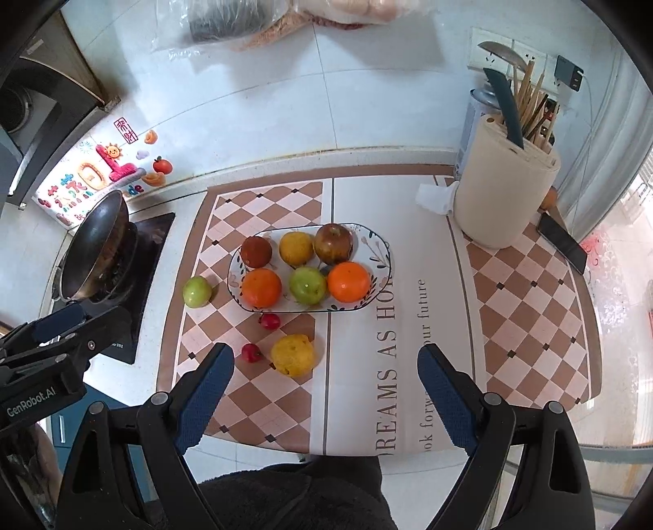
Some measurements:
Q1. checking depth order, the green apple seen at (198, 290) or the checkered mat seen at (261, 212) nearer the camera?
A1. the green apple

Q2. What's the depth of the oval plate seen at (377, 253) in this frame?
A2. 41.0 cm

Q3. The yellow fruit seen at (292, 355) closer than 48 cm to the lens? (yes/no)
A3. yes

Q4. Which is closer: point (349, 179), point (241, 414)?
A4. point (241, 414)

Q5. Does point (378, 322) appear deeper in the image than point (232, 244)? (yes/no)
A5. no

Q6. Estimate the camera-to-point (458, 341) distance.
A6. 34.1 cm

